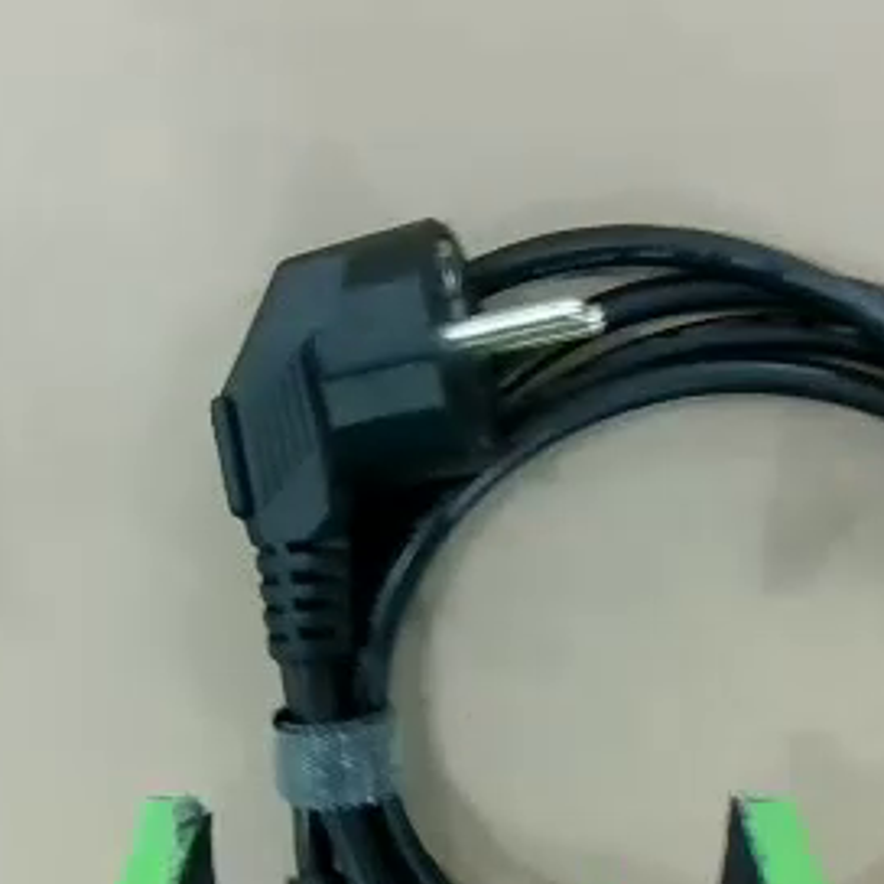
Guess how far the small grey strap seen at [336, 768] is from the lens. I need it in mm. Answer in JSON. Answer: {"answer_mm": 175}
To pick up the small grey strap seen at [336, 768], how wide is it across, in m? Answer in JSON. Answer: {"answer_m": 0.018}
